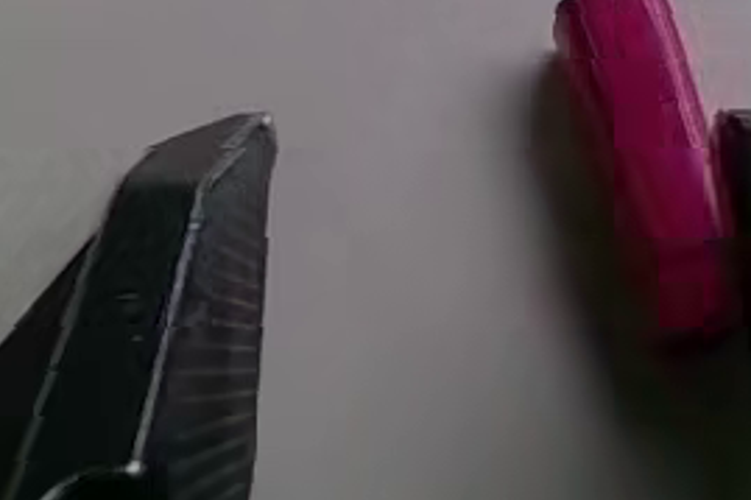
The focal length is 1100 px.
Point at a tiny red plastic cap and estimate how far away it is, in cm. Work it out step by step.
Pixel: (646, 149)
Edge pixels: (601, 179), (712, 143)
Size in the image = √((712 - 601)² + (179 - 143)²) = 117 px
Physical size ≈ 1.0 cm
Distance = focal length · physical size / size in the image = 1100 · 1.0 / 117 = 9.4 cm
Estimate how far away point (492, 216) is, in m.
0.10
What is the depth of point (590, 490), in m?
0.09
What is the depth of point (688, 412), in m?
0.09
